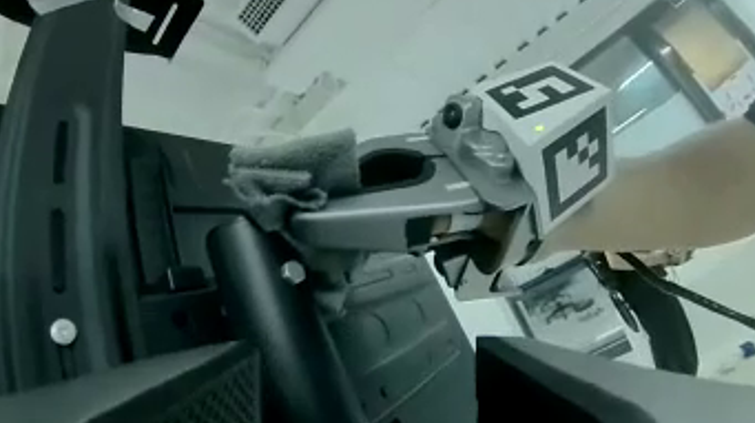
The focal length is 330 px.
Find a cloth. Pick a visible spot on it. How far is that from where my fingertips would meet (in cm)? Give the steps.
Where the fingertips would meet: at (395, 334), depth ~ 11.0 cm
Cloth: at (300, 173), depth ~ 16.5 cm
Forward = object depth - fingertip depth = 16.5 - 11.0 = 5.5 cm
Right of the fingertips ~ -4.4 cm
Down from the fingertips ~ -5.7 cm
Total distance = sqrt(forward**2 + right**2 + down**2) = sqrt(5.5**2 + (-4.4)**2 + (-5.7)**2) = 9.1 cm
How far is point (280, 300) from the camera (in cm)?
16.6
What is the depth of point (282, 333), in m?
0.16
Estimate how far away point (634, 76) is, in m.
2.84
